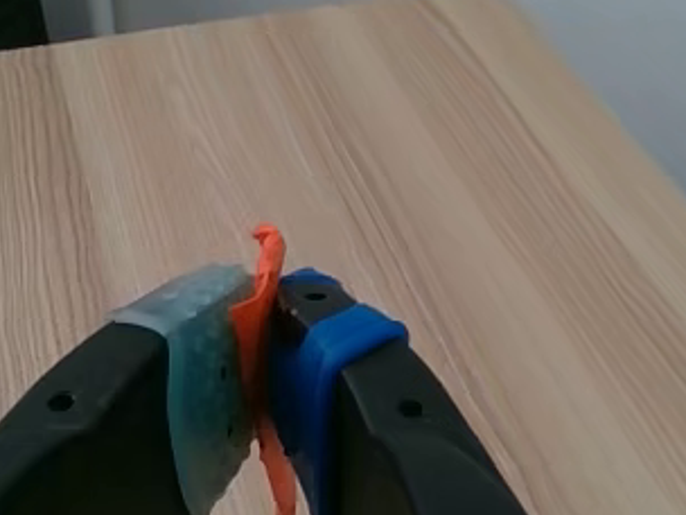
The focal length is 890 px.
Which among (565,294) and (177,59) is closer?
(565,294)

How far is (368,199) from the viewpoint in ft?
1.936

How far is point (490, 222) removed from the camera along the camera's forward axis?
1.916 ft

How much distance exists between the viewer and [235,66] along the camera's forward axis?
26.72 inches

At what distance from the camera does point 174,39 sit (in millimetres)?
699

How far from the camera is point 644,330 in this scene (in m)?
0.528

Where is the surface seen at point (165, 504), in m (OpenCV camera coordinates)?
(-0.021, 0.029, 0.103)

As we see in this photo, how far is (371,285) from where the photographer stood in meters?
0.540

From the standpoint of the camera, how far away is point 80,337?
1.637 ft

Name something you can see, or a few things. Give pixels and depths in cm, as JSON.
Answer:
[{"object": "orange-red strip", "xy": [260, 335], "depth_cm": 11.8}]

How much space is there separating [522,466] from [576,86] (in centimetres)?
34.5

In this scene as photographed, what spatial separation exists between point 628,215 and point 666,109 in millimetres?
397

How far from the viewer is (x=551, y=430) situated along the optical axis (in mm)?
477

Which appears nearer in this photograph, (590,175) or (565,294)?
(565,294)

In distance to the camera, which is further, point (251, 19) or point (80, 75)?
point (251, 19)

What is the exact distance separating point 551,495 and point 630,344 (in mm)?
118

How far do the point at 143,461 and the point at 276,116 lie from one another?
563mm

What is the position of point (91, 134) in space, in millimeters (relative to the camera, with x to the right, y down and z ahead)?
(-175, -85, 617)
